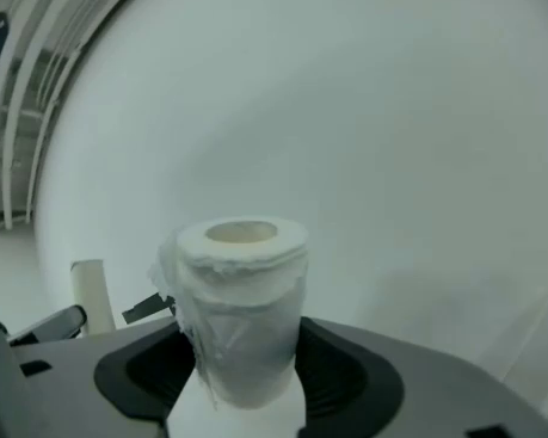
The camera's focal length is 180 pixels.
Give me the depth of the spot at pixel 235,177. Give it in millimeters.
268 millimeters
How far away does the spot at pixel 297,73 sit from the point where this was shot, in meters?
0.242 meters
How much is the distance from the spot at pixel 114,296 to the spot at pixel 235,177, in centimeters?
50.1 centimeters
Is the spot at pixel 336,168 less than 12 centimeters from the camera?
no
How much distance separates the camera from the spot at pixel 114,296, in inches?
14.5 inches
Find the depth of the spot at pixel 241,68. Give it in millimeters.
267 millimeters
